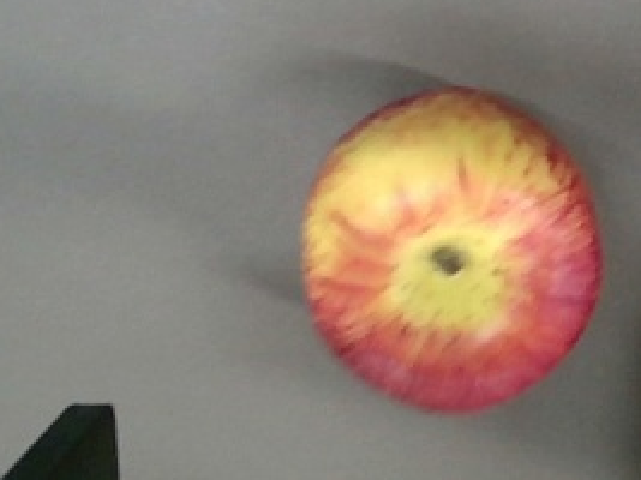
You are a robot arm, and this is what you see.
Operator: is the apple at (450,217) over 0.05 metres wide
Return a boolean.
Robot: true
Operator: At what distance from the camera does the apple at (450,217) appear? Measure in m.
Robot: roughly 0.204 metres
